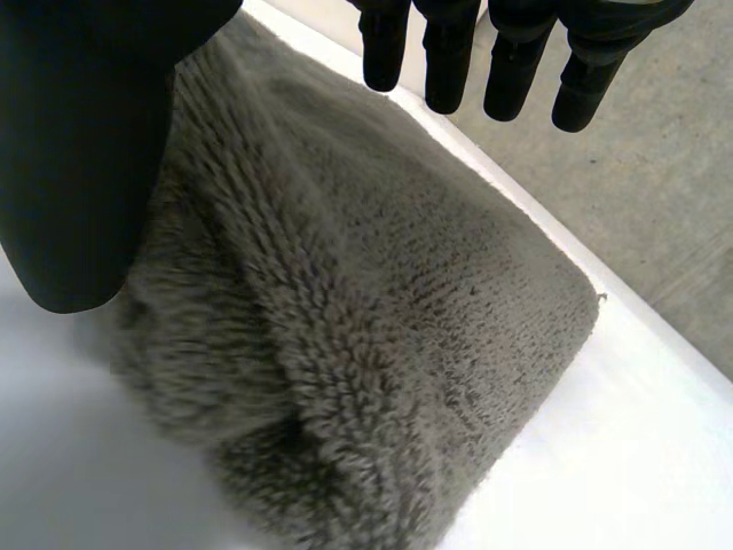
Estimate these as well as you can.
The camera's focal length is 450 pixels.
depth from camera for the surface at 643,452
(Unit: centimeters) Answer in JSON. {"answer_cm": 23.9}
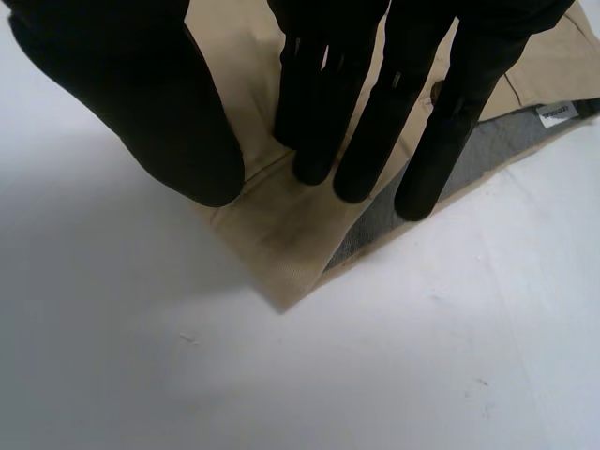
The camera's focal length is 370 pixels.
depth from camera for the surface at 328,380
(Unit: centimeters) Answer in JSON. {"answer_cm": 14.6}
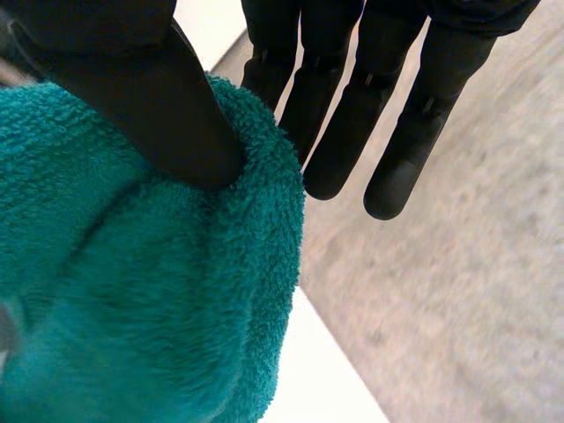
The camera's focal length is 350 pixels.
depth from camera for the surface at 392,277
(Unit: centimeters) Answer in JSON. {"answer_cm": 64.5}
